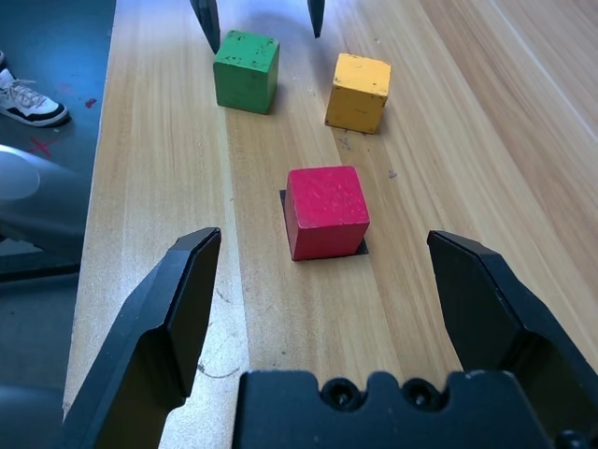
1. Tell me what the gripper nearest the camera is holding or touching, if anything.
The gripper is open and isn't holding anything.
2. At what distance from the camera does the surface at x=207, y=88 appear?
It's roughly 30.0 centimeters from the lens.
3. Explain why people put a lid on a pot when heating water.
A lid traps heat and steam, so the water boils sooner.
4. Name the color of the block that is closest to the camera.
The closest block is red.
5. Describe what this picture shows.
An open black gripper is over a wooden table with three colored blocks on it, while the tips of another dark tool show at the top and a shoe is visible on the floor to the left.
